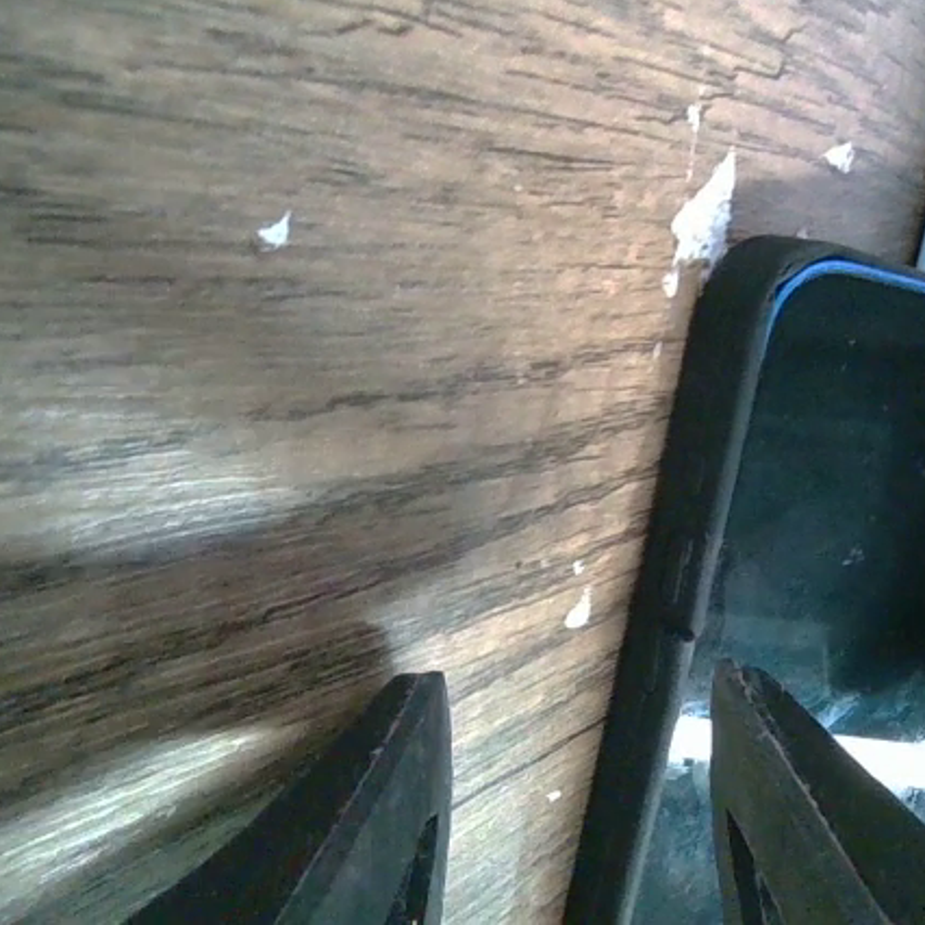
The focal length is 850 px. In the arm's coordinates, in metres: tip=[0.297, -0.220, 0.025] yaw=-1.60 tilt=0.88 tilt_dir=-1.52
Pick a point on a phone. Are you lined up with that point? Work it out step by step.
Phone: at (893, 491)
Where the gripper would land if it went straight down: (475, 660)
Offset right in the image ≈ 0.072 m
Offset up in the image ≈ 0.003 m
Image right, in the arm's axes = (cos(yaw), sin(yaw)) = (cos(-1.60), sin(-1.60)) = (-0.029, -1.000)
Image up, in the arm's axes = (-sin(yaw), cos(yaw)) = (1.000, -0.029)
Move = offset right × image right + offset up × image up = 0.072 × (-0.029, -1.000) + 0.003 × (1.000, -0.029) = (0.001, -0.072) m
New position = tip + move = (0.297, -0.220) + (0.001, -0.072) = (0.298, -0.292) m
Distance to move = √(0.001² + (-0.072)²) = 0.072 m
Lined up (within 0.02 m)? 0.072 ≥ 0.02, so no
